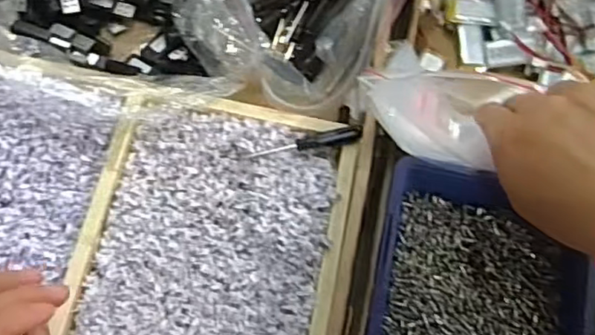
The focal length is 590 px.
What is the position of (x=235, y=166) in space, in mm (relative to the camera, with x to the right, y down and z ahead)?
(-44, -1, 417)

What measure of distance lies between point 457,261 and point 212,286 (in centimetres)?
15.9

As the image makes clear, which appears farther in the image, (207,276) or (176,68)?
(176,68)

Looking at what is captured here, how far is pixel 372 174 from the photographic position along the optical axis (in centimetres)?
38.9

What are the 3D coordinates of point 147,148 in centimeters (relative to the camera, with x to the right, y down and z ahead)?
(-10.7, -1.4, 41.2)

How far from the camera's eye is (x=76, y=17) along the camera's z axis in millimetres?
456

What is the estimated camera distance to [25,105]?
400mm

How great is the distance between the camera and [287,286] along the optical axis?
0.378m

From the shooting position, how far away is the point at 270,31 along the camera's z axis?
47.8cm

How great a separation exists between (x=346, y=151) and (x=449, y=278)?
106mm

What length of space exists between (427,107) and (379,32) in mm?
70

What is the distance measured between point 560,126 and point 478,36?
0.207 m

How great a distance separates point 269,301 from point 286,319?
1.5cm

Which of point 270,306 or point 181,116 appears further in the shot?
point 181,116

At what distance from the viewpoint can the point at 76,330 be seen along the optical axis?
356mm

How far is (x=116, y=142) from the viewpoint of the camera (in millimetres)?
401

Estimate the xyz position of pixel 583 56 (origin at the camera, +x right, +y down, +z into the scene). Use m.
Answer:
(0.216, -0.084, 0.478)

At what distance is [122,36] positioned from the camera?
1.528 ft

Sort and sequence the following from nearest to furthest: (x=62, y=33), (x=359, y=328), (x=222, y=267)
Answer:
(x=359, y=328), (x=222, y=267), (x=62, y=33)

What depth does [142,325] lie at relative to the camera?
36.5cm

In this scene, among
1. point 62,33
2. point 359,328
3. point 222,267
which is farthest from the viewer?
point 62,33

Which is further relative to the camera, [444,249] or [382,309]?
[444,249]

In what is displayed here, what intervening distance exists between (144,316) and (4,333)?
0.121 m
